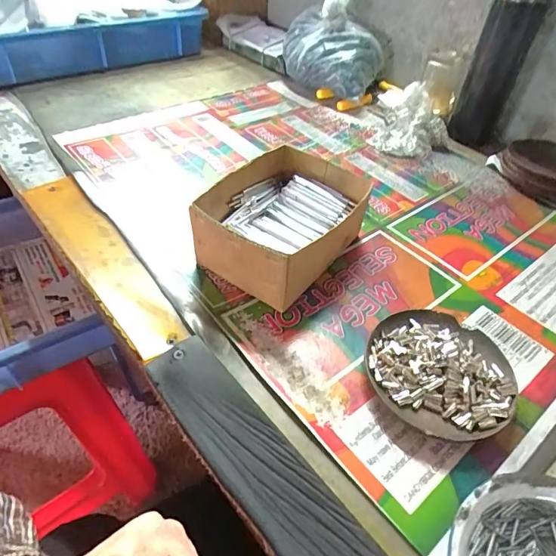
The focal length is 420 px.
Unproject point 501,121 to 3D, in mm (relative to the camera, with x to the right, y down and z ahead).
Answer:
(334, -234, 627)

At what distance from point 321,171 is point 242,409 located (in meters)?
0.263

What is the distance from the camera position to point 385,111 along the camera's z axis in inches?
25.50

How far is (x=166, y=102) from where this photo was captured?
0.662 metres

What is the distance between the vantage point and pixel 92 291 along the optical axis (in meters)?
0.383

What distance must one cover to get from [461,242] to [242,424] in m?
0.321

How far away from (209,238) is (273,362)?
0.123 m

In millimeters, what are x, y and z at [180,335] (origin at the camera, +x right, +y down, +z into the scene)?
(-83, 49, 357)

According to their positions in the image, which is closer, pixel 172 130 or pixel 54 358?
pixel 54 358

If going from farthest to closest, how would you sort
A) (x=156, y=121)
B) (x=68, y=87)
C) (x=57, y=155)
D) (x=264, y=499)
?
(x=68, y=87), (x=156, y=121), (x=57, y=155), (x=264, y=499)

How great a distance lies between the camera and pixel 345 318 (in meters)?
0.386

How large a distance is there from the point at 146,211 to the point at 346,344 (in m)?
0.354

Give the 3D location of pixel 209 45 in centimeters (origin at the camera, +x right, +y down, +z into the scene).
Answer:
(-13.4, -45.5, 82.4)

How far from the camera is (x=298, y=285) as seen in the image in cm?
37.7

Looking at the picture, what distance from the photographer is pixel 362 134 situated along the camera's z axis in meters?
0.628

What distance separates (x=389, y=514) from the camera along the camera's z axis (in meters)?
0.270

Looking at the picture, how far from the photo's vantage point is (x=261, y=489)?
0.271m

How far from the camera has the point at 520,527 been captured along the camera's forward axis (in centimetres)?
26.7

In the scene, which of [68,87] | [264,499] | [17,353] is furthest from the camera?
[68,87]

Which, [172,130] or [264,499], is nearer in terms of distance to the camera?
[264,499]

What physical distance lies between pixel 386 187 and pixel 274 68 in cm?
40.9

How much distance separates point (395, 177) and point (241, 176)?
0.235m

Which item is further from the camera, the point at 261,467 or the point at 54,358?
the point at 54,358
